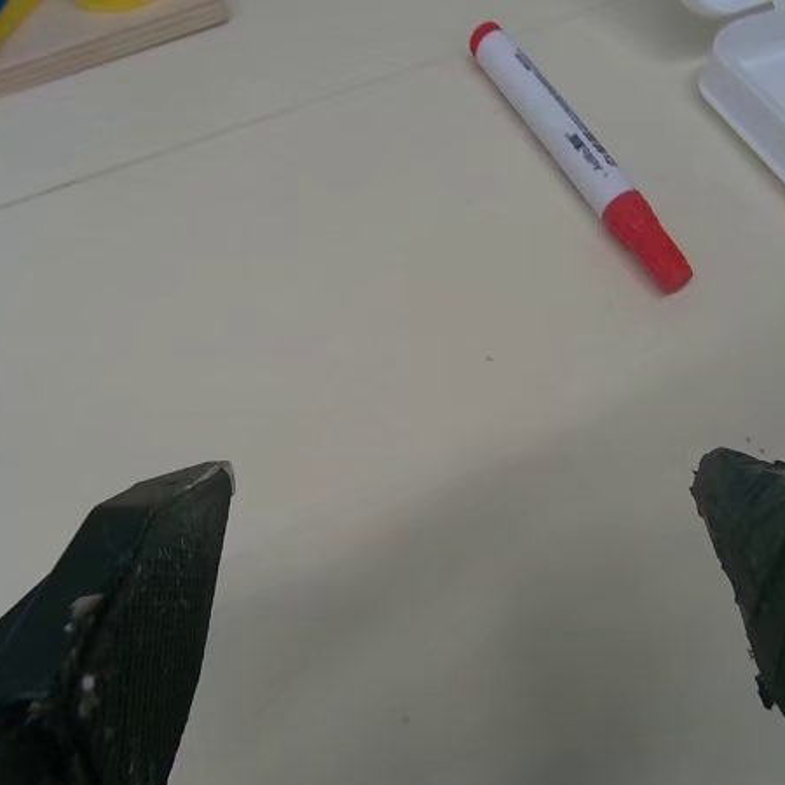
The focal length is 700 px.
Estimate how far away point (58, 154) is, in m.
0.249
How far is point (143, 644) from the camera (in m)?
0.069
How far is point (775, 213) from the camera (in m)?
0.209
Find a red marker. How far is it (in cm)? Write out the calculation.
Location: (583, 156)
Edges: (562, 171), (599, 142)
Apparent size = √((599 - 562)² + (171 - 142)²) = 47 px
Physical size ≈ 1.4 cm
Distance = focal length · physical size / apparent size = 700 · 1.4 / 47 = 20.9 cm
